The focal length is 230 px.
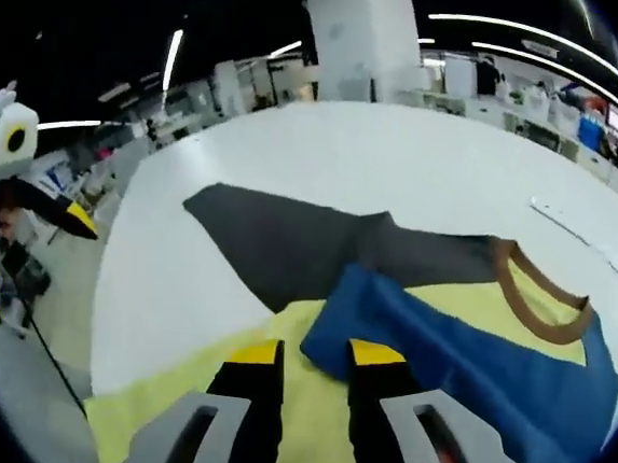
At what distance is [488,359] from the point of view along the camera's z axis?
0.325 ft

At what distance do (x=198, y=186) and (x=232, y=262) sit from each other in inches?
10.98

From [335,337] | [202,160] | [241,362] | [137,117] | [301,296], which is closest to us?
[241,362]

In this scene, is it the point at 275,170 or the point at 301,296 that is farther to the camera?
the point at 275,170

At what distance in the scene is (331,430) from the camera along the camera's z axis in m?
0.092

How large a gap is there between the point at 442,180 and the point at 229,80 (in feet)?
20.480

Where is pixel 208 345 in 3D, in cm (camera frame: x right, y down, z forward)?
(-7.9, 8.8, 15.2)

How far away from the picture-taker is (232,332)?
6.29 inches

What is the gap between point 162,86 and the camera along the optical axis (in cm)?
399.9

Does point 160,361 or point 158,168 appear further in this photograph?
point 158,168

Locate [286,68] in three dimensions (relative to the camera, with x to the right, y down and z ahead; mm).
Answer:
(-619, -4329, 4917)

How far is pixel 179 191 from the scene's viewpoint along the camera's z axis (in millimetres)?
438

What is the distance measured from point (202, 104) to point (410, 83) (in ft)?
16.107

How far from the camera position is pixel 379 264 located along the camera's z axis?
189 millimetres

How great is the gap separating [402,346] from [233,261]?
17.8cm

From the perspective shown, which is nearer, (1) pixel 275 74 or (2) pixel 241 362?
(2) pixel 241 362

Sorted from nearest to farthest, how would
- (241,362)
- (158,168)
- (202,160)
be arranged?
(241,362) < (202,160) < (158,168)

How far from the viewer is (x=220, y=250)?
0.246 m

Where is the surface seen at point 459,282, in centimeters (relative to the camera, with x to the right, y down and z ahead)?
(12.4, 4.1, 15.5)

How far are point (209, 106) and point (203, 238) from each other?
6032 millimetres

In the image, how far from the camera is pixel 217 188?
390mm

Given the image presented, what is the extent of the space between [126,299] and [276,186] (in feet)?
0.889

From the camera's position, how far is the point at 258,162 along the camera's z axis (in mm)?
470
